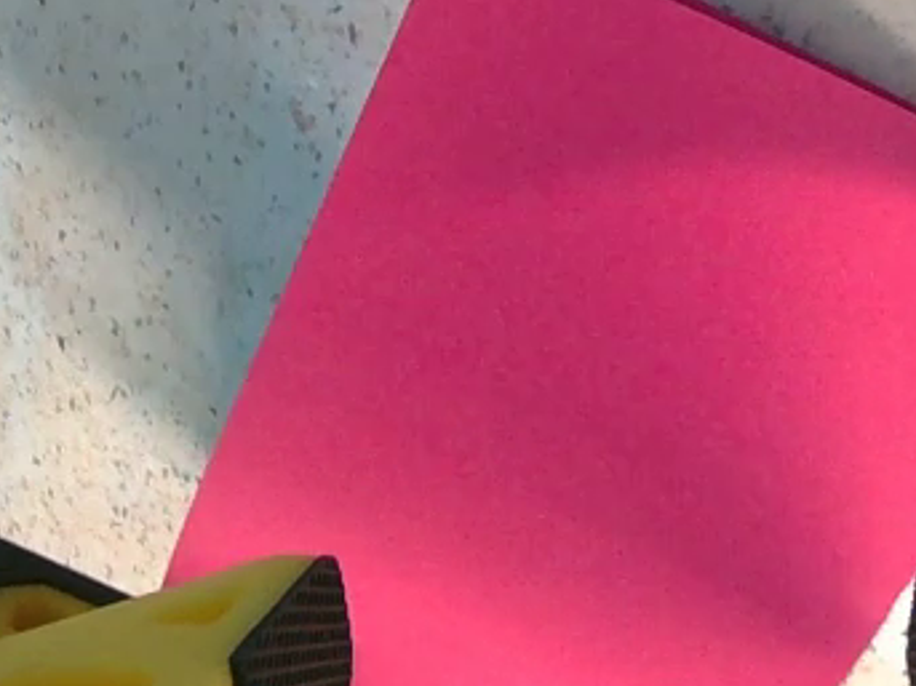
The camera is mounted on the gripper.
Tell me the sideways distance I'd have to cover to line up with the sheet seen at (666, 343). [centimeters]
0.5 cm right.
Along the approach direction, how far must the gripper still advance to reach the sheet seen at (666, 343), in centimeters?
Roughly 5.1 cm ahead of the tips.
